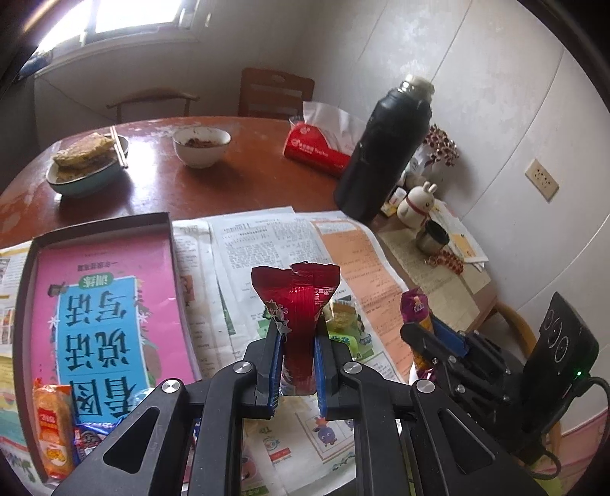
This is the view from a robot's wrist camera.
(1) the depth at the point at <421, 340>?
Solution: It's about 15.6 centimetres away.
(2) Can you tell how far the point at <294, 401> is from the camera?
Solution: Its depth is about 21.1 centimetres.
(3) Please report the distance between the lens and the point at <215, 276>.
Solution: The camera is 27.5 centimetres from the point at <215, 276>.
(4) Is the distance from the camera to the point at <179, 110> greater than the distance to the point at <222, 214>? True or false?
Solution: true
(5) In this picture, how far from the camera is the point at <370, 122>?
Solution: Roughly 33.5 centimetres.
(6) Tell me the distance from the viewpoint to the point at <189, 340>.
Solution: That's 20.1 centimetres.
